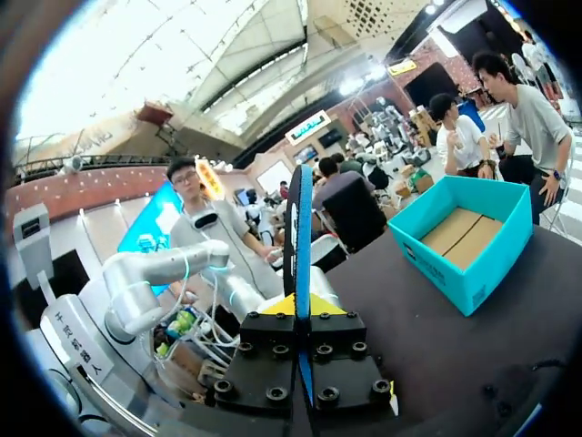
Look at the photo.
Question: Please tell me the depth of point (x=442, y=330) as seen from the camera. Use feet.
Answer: 0.9ft

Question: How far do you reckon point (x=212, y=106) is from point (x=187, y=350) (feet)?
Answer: 20.8ft

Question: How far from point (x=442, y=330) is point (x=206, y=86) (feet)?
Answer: 21.2ft

